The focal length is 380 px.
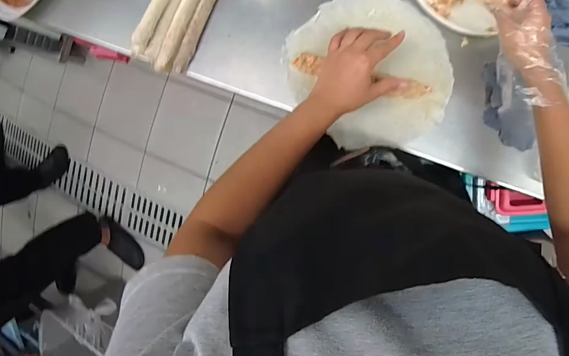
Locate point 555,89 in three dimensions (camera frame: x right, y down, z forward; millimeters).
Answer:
(304, -101, 345)

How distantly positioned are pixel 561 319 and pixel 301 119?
0.349 metres

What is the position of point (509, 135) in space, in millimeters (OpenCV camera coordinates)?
(347, -65, 515)

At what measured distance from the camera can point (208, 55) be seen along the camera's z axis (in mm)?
596

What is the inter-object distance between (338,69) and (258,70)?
157mm

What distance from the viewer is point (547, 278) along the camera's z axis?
205 millimetres

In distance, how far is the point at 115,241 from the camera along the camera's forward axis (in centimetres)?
150.3

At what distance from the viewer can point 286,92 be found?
56.5 centimetres

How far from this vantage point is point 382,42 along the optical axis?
1.551 ft

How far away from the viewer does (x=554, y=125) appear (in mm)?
347

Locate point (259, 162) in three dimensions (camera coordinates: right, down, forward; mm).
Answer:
(-27, -16, 410)

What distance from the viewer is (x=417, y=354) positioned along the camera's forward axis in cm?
17.7

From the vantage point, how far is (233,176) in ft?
1.345

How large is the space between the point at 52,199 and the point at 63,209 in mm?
75

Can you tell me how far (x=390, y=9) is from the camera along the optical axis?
1.751 ft
